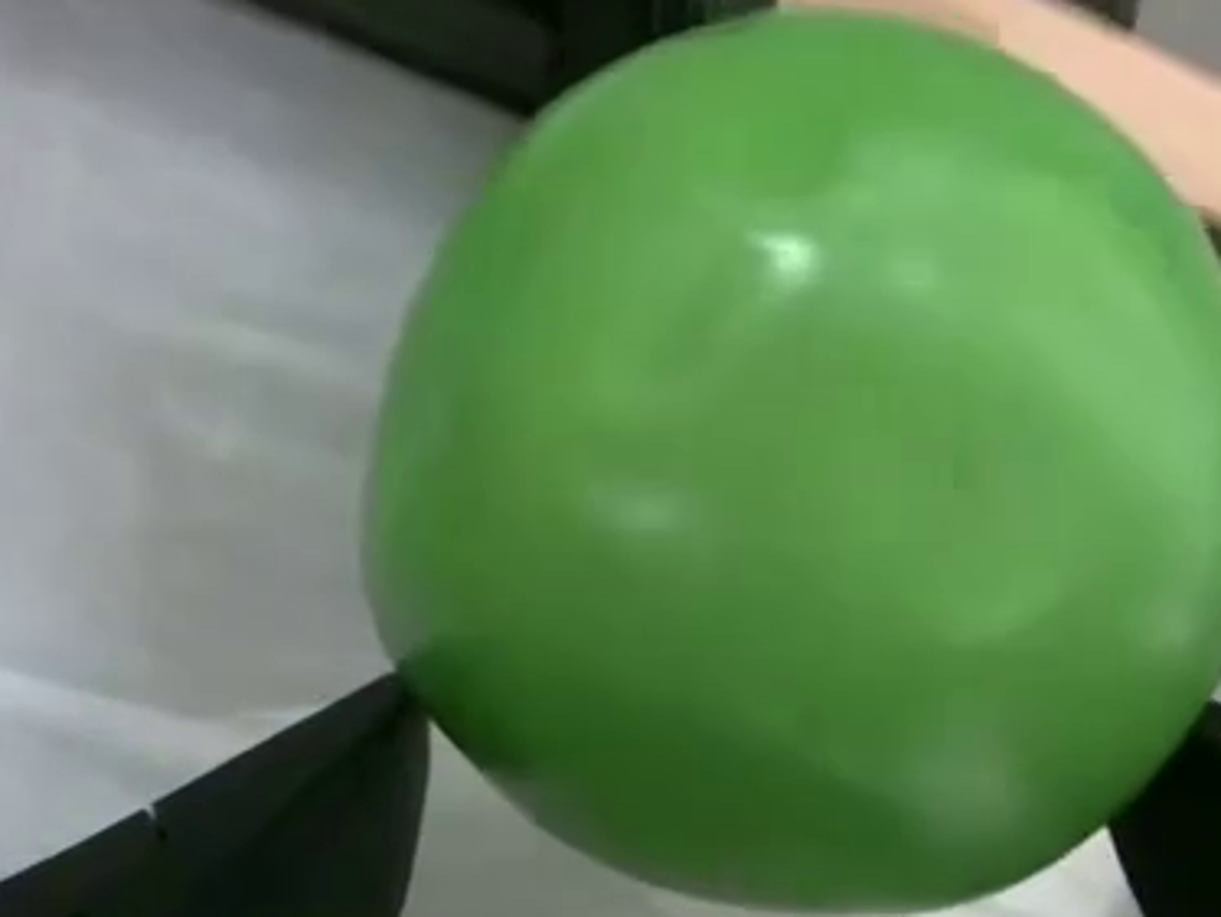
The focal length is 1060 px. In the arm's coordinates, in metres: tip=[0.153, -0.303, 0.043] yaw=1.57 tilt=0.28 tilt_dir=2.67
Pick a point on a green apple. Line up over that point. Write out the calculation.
Green apple: at (827, 458)
Where the gripper would land: (790, 730)
Gap right in the picture ≈ -0.005 m, after correcting for the viewing angle (in raw pixels, the point is right of the landing spot)
Gap up in the picture ≈ 0.028 m
Picture right, in the arm's axes = (cos(yaw), sin(yaw)) = (cos(1.57), sin(1.57)) = (0.001, 1.000)
Picture up, in the arm's axes = (-sin(yaw), cos(yaw)) = (-1.000, 0.001)
Move = gap right * picture right + gap up * picture up = -0.005 * (0.001, 1.000) + 0.028 * (-1.000, 0.001) = (-0.028, -0.005) m
Goal = tip + move = (0.153, -0.303) + (-0.028, -0.005) = (0.125, -0.308) m
Length of the move = sqrt((-0.028)^2 + (-0.005)^2) = 0.028 m
Lined up before moving (within 0.02 m)? 0.028 >= 0.02, so no
